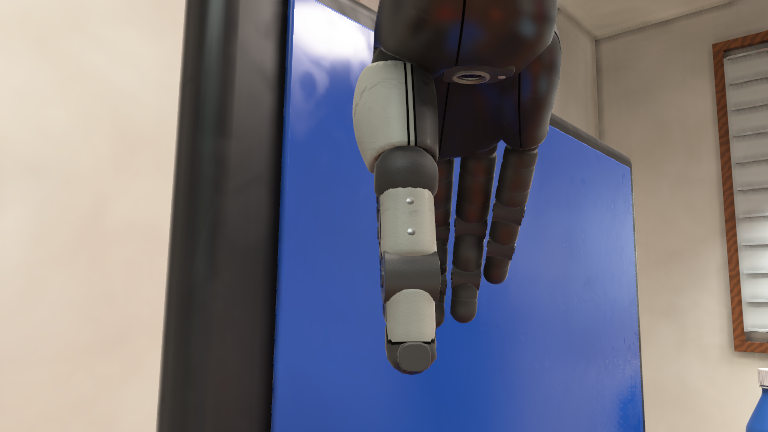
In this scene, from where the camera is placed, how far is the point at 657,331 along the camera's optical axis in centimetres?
322.3

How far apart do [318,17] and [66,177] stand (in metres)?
1.10

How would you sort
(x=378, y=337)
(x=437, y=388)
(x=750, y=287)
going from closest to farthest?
(x=378, y=337) → (x=437, y=388) → (x=750, y=287)

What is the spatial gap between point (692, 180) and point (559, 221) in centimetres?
310.9

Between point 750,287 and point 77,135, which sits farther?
point 750,287

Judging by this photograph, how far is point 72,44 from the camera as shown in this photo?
124.3 cm

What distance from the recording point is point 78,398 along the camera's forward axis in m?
1.19

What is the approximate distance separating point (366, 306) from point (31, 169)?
1.11 metres

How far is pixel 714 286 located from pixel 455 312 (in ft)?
10.88

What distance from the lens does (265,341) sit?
10.54 inches

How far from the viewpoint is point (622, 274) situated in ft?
2.01

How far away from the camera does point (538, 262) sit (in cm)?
46.9

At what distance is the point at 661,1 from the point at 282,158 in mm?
3498

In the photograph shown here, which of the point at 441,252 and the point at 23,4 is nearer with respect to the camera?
the point at 441,252

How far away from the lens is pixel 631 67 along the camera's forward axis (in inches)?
137.55

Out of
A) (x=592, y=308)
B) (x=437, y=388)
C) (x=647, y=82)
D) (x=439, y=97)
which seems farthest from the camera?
(x=647, y=82)

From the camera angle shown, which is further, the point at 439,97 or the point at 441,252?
the point at 441,252

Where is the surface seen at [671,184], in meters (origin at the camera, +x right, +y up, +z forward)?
(1.612, 0.177, 3.267)

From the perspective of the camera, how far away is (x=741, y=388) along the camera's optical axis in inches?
115.51

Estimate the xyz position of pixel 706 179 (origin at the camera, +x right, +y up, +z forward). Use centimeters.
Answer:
(174.6, 19.8, 315.3)

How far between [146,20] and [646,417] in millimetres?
3137

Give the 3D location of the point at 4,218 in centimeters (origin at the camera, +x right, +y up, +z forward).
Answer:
(-72.9, -0.5, 111.9)

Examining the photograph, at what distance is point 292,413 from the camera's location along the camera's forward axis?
268 millimetres
